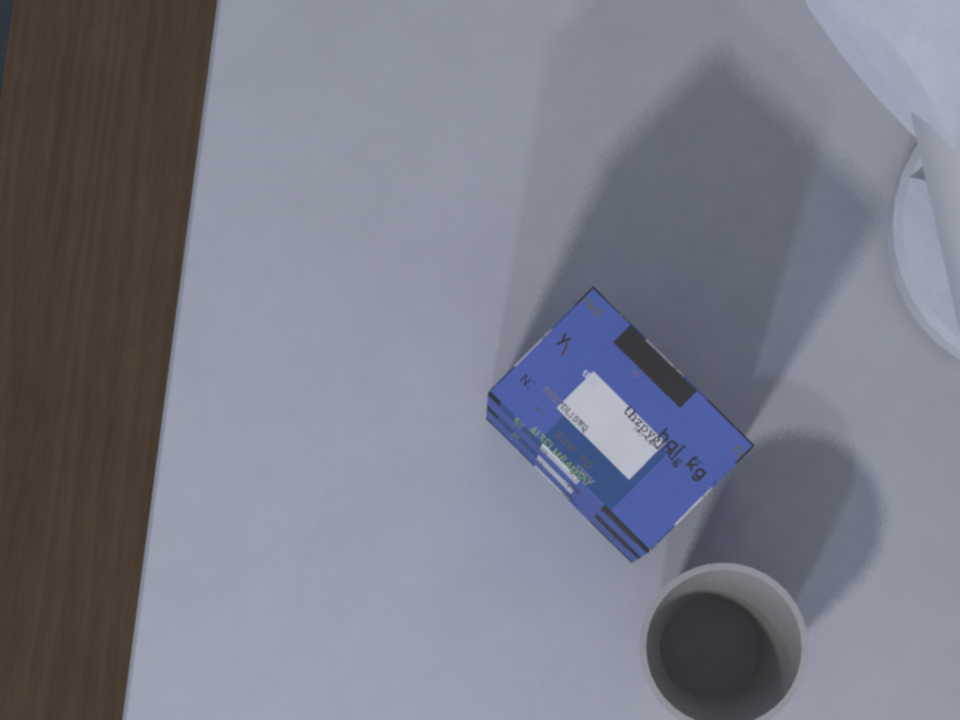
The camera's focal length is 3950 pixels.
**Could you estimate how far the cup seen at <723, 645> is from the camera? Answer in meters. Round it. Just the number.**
1.8

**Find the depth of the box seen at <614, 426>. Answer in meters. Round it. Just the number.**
1.7

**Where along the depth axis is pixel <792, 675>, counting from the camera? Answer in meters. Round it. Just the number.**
1.7

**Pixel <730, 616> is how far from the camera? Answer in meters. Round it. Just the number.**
1.8

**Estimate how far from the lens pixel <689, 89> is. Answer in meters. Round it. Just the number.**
1.8

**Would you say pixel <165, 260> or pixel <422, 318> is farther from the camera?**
pixel <165, 260>

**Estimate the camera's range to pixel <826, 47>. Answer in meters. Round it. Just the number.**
1.9

